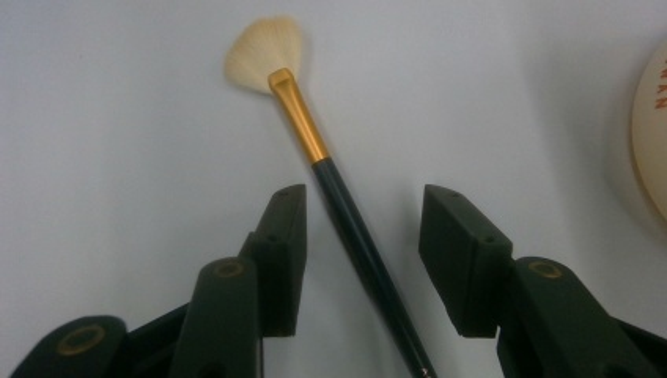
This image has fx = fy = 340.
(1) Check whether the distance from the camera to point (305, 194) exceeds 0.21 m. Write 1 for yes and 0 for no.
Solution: 0
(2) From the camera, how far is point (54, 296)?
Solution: 11.2 cm.
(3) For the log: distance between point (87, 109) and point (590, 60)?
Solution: 18.8 cm.
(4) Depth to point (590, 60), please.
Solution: 12.9 cm.
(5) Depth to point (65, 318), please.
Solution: 11.1 cm.
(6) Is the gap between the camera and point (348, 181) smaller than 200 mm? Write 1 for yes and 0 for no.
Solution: 1
